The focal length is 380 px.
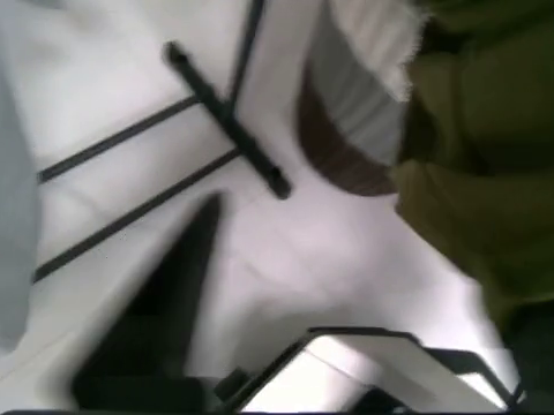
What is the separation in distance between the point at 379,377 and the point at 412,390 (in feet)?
0.17

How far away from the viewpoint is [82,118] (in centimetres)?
71.9

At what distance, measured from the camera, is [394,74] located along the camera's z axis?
50.1 cm

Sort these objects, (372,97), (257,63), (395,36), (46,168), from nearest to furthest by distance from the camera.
(395,36) → (372,97) → (46,168) → (257,63)

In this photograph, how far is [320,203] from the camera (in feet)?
2.63

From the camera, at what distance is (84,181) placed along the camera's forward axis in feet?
2.27

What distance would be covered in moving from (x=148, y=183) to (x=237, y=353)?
0.35m

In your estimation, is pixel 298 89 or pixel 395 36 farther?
pixel 298 89

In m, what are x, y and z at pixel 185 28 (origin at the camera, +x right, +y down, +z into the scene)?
(-0.198, -0.393, 0.838)

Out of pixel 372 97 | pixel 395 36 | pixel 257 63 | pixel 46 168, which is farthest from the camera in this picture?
pixel 257 63

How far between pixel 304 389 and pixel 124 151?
1.736ft

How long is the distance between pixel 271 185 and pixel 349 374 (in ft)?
1.32

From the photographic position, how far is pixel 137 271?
679 millimetres

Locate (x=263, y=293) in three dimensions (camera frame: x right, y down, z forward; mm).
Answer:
(-23, 164, 719)

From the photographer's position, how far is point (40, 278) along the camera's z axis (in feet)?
2.08

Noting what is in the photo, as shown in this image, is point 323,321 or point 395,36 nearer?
point 395,36

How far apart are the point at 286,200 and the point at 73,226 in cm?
39.0

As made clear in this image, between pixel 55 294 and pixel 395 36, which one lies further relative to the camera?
pixel 55 294

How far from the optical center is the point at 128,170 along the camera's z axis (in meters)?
0.72

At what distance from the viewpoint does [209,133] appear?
783mm

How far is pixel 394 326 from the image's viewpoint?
754mm

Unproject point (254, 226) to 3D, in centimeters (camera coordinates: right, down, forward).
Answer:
(-4.2, 3.8, 75.4)

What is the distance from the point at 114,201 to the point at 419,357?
568 millimetres
